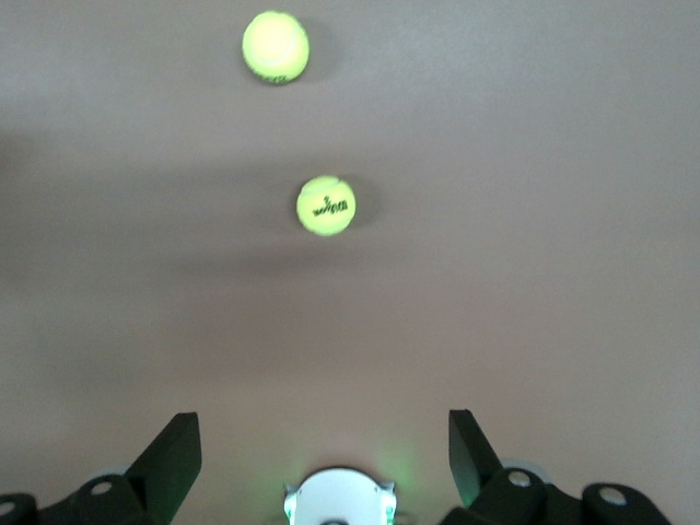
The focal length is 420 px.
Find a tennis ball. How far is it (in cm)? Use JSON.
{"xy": [276, 41], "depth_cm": 42.3}
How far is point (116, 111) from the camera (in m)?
0.505
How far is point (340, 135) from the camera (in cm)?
51.0
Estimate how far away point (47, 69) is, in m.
0.491
